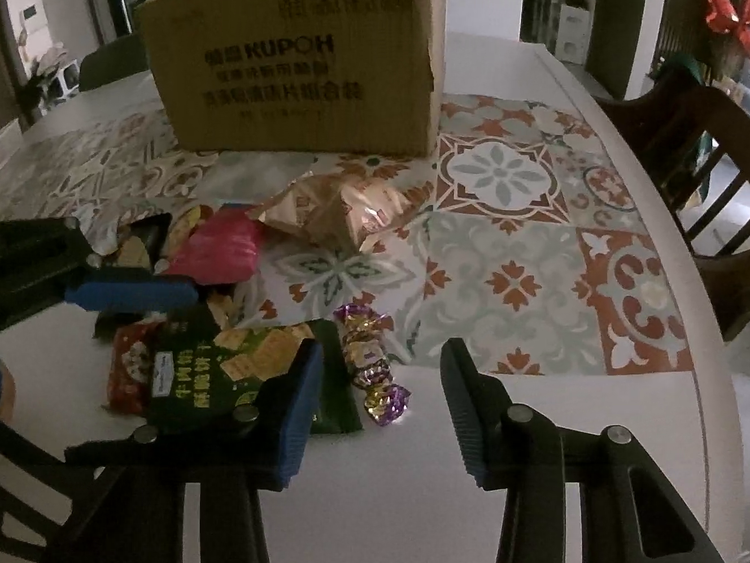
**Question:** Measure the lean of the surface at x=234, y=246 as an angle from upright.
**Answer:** 78 deg

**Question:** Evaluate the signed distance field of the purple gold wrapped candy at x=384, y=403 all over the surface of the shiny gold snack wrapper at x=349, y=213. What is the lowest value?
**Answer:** 5.7 cm

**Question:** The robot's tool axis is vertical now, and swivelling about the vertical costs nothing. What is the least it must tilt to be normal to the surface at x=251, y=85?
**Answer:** 87 deg

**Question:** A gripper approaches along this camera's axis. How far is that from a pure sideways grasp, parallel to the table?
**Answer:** 53 deg

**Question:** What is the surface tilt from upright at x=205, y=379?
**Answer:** 78 deg

